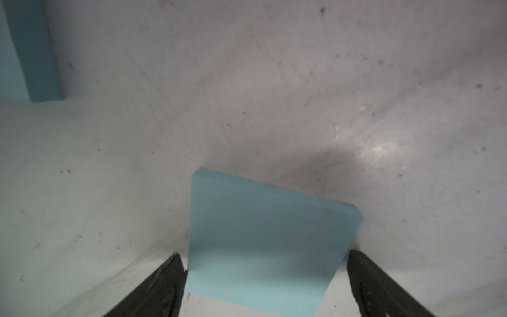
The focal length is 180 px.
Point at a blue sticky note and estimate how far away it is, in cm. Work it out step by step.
Position in the image: (272, 238)
Endpoints: (190, 229), (339, 265)
Span in pixels = √((339 − 190)² + (265 − 229)²) = 153 px
Real span ≈ 7.7 cm
Distance = focal length × real span / span in pixels = 180 × 7.7 / 153 = 9.1 cm
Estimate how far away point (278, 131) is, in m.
0.068
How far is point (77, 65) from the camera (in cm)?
6.4
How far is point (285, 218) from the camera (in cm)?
8.2
